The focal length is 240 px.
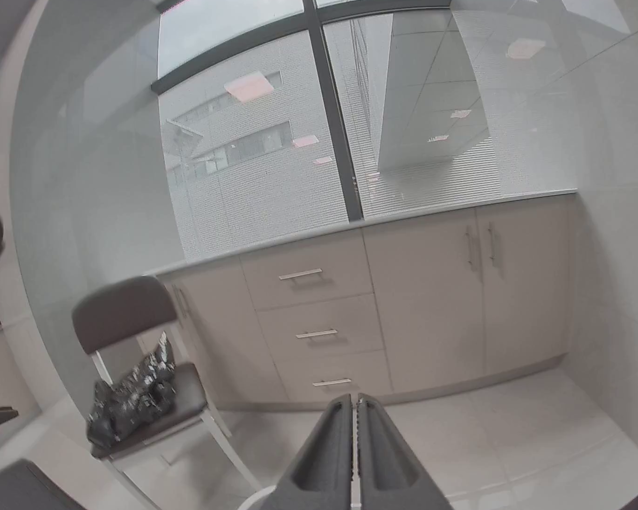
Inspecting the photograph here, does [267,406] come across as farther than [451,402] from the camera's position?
Yes

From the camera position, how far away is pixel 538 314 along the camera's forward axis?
63.0 centimetres

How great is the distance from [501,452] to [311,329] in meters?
0.790

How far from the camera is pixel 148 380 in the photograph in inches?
20.96

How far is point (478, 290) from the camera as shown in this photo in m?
0.674

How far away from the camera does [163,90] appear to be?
1.336 metres

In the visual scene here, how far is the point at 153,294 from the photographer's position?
79.9cm

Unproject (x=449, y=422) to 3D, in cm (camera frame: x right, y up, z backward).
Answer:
(48.0, -63.5, -70.1)

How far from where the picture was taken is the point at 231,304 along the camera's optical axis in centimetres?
88.9

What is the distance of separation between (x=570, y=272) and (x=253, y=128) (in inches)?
65.38

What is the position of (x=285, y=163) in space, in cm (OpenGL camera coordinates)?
(-18.9, 50.0, -129.5)

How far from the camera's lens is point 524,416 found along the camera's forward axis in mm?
569

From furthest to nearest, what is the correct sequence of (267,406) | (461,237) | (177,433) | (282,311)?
(267,406) → (282,311) → (461,237) → (177,433)

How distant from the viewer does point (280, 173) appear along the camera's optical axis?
1.309 m

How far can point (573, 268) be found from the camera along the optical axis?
56.3 cm

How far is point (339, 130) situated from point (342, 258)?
0.686 meters

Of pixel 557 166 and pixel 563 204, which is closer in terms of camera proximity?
pixel 563 204

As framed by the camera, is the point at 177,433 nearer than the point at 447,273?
Yes

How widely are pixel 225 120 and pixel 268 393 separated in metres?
1.508

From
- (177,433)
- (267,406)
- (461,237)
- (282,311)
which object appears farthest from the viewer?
(267,406)

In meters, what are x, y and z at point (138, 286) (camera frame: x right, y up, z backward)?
(-0.664, -0.103, -0.777)

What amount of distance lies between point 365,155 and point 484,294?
2.728 feet

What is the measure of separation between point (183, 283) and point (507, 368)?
134.1cm
